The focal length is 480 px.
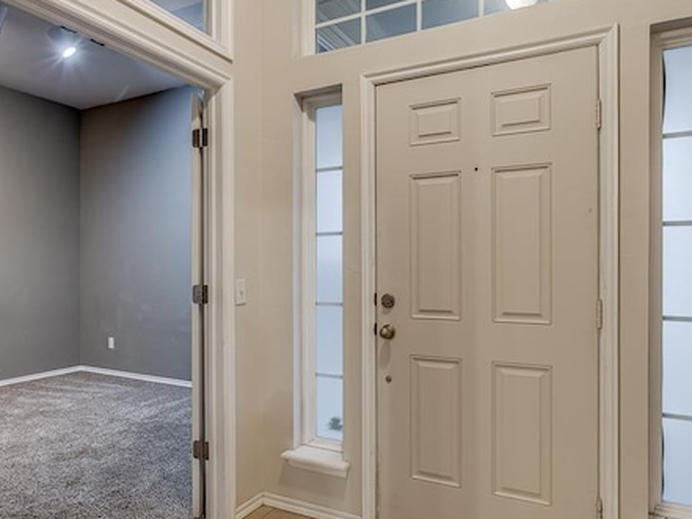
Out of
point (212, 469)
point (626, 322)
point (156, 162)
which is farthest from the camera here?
point (156, 162)

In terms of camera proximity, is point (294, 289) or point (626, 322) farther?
point (294, 289)

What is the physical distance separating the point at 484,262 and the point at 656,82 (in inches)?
35.9

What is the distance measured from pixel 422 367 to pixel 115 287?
4.40 meters

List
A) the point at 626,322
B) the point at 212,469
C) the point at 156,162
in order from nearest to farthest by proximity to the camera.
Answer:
the point at 626,322 → the point at 212,469 → the point at 156,162

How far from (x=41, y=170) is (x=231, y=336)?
4.31m

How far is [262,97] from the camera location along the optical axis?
2.51m

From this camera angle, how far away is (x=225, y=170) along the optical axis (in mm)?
2281

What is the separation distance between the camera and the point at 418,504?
212 centimetres

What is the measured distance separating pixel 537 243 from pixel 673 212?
0.49 meters

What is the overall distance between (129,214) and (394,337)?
4.18 meters

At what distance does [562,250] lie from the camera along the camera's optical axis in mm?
1881

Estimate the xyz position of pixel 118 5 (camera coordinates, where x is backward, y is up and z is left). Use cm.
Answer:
(-179, 93, 84)

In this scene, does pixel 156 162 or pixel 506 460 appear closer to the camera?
pixel 506 460

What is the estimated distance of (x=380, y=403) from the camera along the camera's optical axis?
2209mm

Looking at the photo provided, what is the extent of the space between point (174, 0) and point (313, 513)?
2671 mm

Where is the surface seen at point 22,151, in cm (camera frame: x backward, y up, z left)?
(-513, 114, 343)

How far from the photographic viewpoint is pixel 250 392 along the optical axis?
2425 millimetres

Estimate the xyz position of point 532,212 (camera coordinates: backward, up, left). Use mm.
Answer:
(-1932, 185, -744)

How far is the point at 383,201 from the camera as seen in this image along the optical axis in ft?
7.25

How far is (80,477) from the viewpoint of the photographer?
279 cm

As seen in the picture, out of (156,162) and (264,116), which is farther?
(156,162)

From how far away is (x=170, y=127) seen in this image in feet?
16.9
